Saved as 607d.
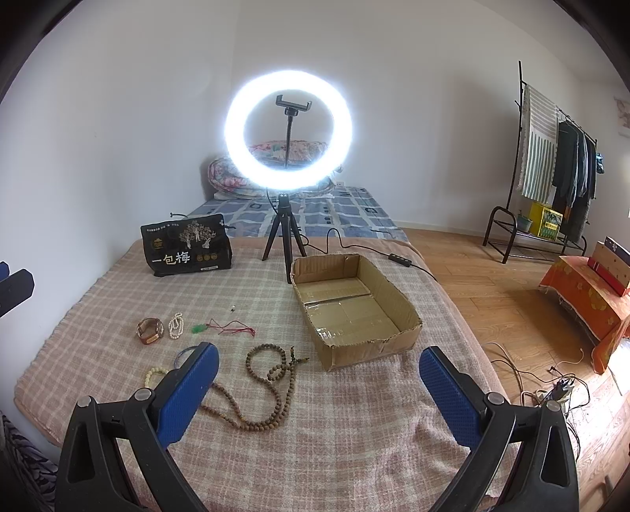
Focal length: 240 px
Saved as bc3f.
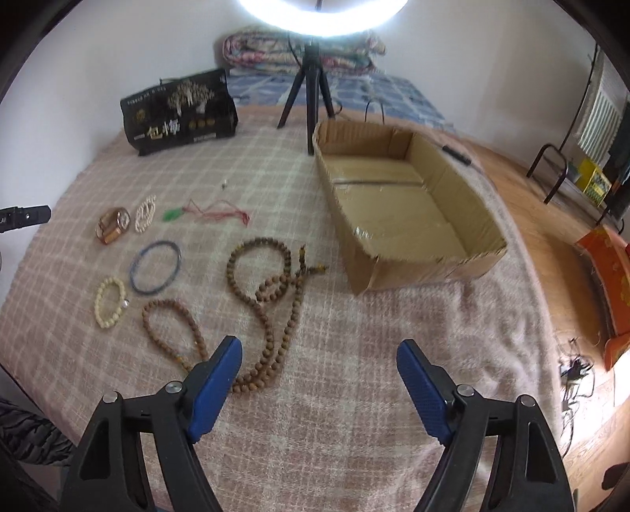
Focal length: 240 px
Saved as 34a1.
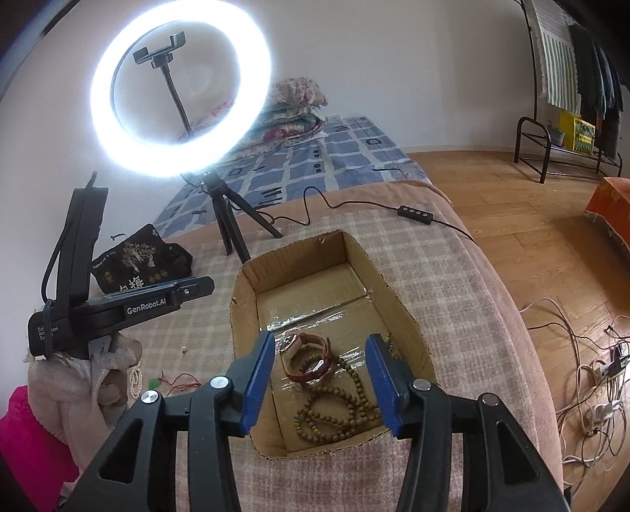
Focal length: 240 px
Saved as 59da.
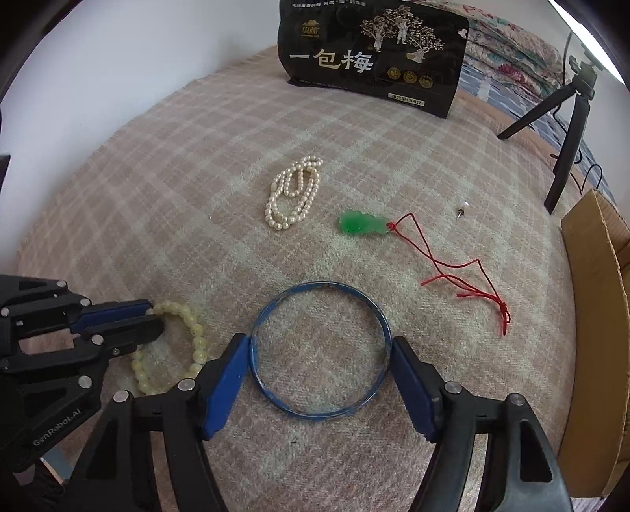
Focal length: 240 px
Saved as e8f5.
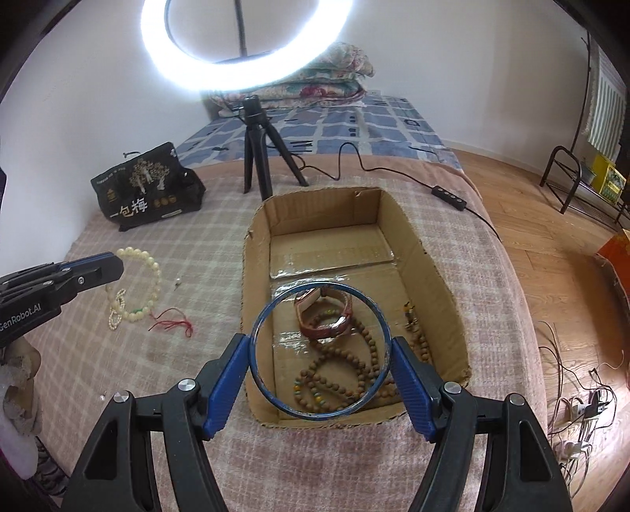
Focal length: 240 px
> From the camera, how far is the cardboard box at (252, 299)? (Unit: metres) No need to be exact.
Around 0.22 m.
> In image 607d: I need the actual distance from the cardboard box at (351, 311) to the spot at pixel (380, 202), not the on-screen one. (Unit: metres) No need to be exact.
~1.55 m
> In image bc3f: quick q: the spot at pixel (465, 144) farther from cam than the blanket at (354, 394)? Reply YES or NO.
YES
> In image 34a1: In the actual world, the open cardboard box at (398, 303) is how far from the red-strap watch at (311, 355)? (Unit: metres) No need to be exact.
Best guess: 0.12 m.
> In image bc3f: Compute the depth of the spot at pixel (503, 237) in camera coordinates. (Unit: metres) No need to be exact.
Approximately 0.19 m.
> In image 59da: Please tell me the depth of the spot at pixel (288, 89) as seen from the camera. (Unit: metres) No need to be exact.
Around 0.25 m.
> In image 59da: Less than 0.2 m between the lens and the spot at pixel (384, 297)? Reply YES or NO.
YES
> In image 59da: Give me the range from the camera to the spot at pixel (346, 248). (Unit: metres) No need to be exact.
The spot at pixel (346, 248) sits about 0.14 m away.
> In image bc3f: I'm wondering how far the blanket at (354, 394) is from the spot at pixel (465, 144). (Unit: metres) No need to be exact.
Straight line: 0.65 m.
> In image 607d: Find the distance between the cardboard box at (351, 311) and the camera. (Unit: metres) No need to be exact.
0.47 m or so.
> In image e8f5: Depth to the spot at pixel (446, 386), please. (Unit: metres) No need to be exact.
Looks like 0.07 m.
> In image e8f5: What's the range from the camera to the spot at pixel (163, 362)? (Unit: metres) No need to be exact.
0.23 m from the camera.
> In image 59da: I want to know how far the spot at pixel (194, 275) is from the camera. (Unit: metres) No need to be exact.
The spot at pixel (194, 275) sits about 0.13 m away.
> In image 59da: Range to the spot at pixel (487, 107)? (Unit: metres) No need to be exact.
It's 0.27 m away.
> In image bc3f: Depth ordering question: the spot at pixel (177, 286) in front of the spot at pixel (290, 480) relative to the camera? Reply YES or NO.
NO
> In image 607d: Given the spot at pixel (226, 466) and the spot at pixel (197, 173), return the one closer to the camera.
The spot at pixel (226, 466) is closer.
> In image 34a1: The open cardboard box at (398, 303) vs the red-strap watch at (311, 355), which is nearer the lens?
Going with the open cardboard box.
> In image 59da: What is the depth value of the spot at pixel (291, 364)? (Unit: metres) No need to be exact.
It's about 0.11 m away.
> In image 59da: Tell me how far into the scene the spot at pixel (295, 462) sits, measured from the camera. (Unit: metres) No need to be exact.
Roughly 0.09 m.
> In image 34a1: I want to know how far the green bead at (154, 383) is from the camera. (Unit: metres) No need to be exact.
0.29 m or so.
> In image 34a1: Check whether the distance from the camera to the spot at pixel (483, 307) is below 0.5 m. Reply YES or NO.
YES
